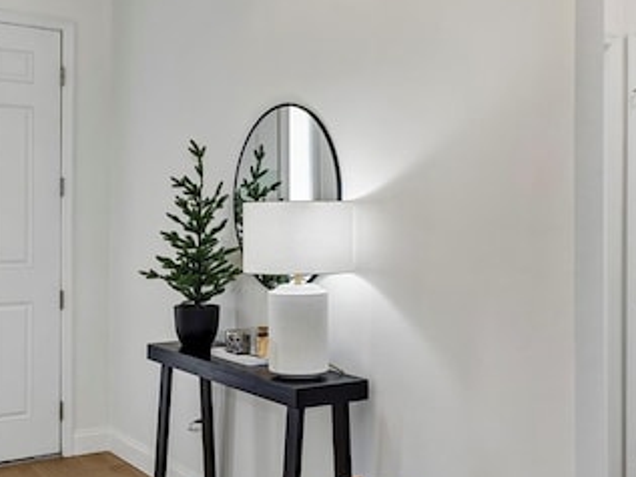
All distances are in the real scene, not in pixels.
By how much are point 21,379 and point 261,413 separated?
1.64m

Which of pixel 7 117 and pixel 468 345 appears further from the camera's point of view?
pixel 7 117

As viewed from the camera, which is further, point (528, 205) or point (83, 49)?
point (83, 49)

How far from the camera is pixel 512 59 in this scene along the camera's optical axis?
2.30 m

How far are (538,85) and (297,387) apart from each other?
1.12 metres

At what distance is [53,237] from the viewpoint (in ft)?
14.7

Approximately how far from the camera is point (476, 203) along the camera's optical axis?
2.40 m

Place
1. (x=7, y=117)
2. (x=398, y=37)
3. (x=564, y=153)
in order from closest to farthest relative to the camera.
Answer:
(x=564, y=153) → (x=398, y=37) → (x=7, y=117)

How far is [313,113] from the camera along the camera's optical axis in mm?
3053

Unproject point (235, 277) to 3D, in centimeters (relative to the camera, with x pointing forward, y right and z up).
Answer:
(352, -34, -16)

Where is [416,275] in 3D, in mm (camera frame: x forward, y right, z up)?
(2595, 292, -110)

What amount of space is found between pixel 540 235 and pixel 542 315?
0.67 feet

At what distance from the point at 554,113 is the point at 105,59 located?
3.09 m

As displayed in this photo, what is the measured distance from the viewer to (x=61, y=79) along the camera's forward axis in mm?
4486

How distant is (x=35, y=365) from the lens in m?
4.44

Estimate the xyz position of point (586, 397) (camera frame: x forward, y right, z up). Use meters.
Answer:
(2.16, 0.66, -0.39)

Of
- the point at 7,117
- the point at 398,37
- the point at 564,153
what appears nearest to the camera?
the point at 564,153

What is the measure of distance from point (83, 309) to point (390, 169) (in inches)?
97.7

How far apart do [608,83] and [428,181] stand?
3.76 feet

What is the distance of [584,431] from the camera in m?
2.15

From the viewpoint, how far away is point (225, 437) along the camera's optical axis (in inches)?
144

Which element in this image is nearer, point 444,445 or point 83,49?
point 444,445

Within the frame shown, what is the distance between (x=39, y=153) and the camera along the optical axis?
4.42 m
